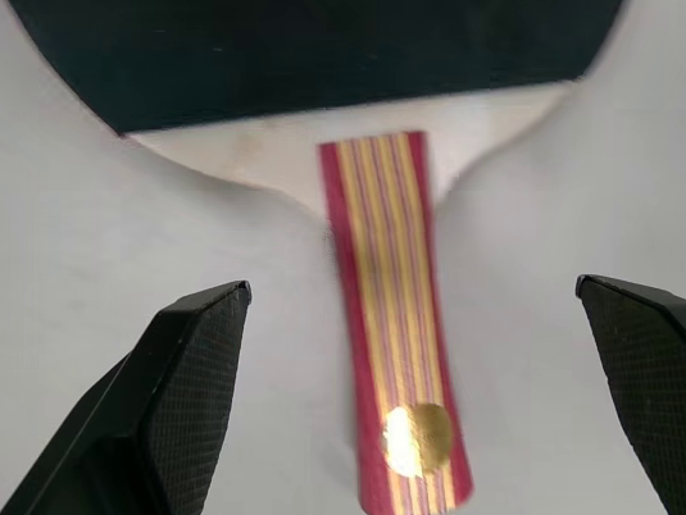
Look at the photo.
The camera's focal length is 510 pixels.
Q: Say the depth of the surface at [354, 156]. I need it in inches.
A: roughly 5.5in
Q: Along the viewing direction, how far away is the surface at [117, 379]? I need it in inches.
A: roughly 2.7in
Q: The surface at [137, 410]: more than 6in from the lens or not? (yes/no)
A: no
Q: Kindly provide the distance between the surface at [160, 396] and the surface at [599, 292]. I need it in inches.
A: roughly 3.2in
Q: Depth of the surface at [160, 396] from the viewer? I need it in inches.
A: roughly 2.6in
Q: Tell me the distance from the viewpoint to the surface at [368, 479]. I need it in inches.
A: roughly 6.0in
